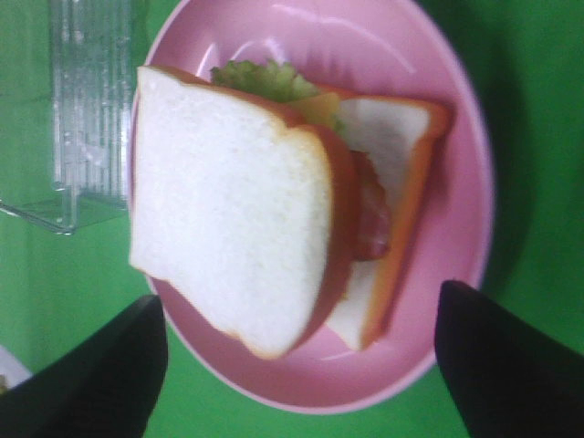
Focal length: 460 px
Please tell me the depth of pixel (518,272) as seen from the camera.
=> 18 centimetres
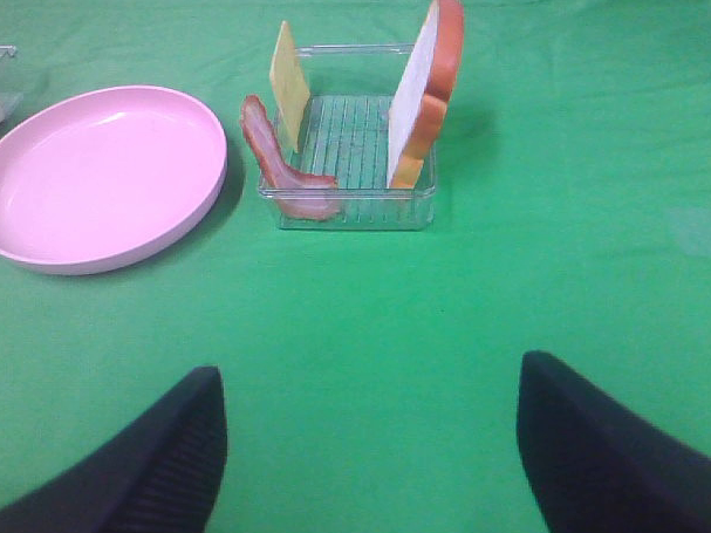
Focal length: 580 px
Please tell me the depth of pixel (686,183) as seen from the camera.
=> 47 centimetres
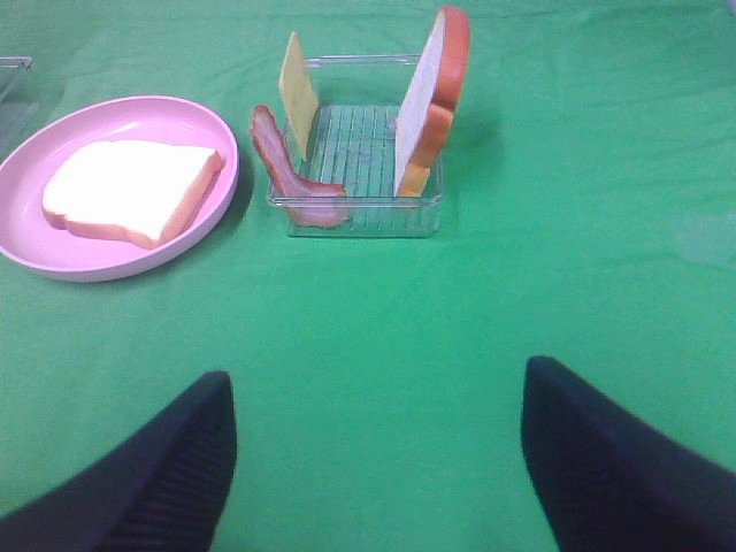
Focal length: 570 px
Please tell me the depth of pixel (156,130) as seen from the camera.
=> 55 centimetres
